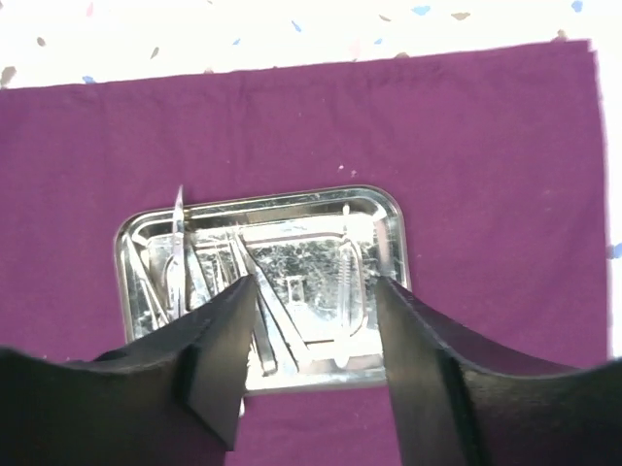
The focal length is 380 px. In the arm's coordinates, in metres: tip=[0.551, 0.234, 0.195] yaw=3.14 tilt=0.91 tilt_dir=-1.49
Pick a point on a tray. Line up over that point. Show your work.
Tray: at (312, 267)
Where the gripper would land: (338, 266)
Error right in the picture ~ -0.021 m
Error up in the picture ~ -0.001 m
Picture right, in the arm's axes = (cos(yaw), sin(yaw)) = (cos(3.14), sin(3.14)) = (-1.000, 0.002)
Picture up, in the arm's axes = (-sin(yaw), cos(yaw)) = (-0.002, -1.000)
Move = error right * picture right + error up * picture up = -0.021 * (-1.000, 0.002) + (-0.001) * (-0.002, -1.000) = (0.021, 0.001) m
New position = tip + move = (0.551, 0.234) + (0.021, 0.001) = (0.572, 0.235) m
Distance to move = sqrt(0.021**2 + 0.001**2) = 0.021 m
Lined up already (within 0.02 m)? 0.021 >= 0.02, so no
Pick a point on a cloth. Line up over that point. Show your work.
Cloth: at (482, 141)
Where the gripper would land: (338, 266)
Error right in the picture ~ 0.118 m
Error up in the picture ~ 0.101 m
Picture right, in the arm's axes = (cos(yaw), sin(yaw)) = (cos(3.14), sin(3.14)) = (-1.000, 0.002)
Picture up, in the arm's axes = (-sin(yaw), cos(yaw)) = (-0.002, -1.000)
Move = error right * picture right + error up * picture up = 0.118 * (-1.000, 0.002) + 0.101 * (-0.002, -1.000) = (-0.118, -0.101) m
New position = tip + move = (0.551, 0.234) + (-0.118, -0.101) = (0.433, 0.133) m
Distance to move = sqrt((-0.118)**2 + (-0.101)**2) = 0.155 m
Lined up already (within 0.02 m)? 0.155 >= 0.02, so no
